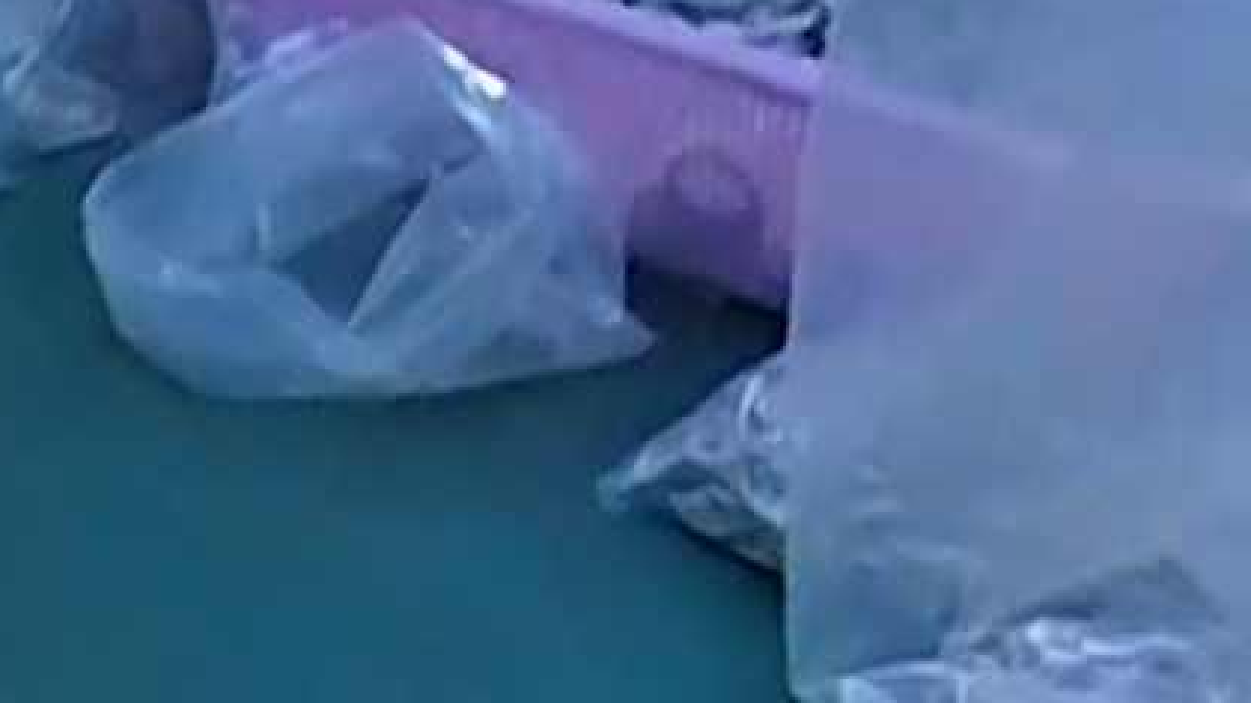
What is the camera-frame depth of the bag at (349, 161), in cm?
55.7
